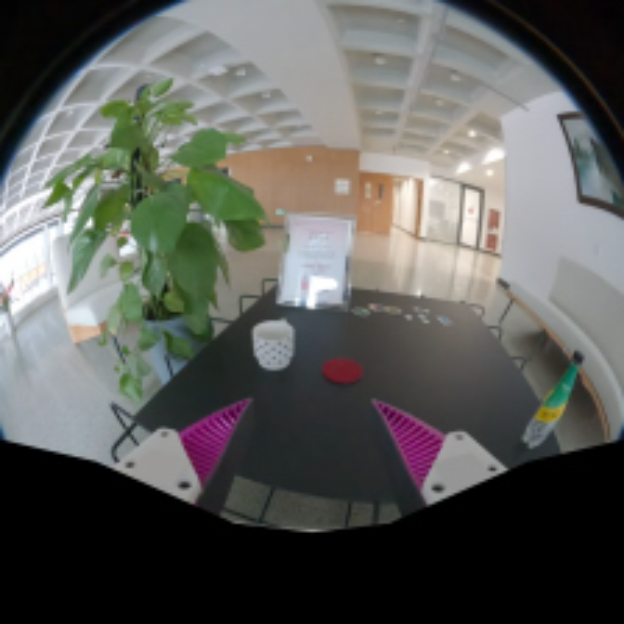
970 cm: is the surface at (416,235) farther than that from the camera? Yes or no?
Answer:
no
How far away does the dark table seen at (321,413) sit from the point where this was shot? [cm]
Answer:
Its depth is about 40.9 cm.
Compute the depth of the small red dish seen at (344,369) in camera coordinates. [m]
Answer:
That's 0.531 m.
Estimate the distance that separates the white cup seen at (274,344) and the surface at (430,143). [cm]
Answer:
Around 712.8 cm, point to point.
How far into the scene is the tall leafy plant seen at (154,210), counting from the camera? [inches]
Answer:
Depth: 17.5 in.
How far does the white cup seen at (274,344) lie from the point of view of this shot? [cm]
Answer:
It's roughly 49.7 cm from the lens.
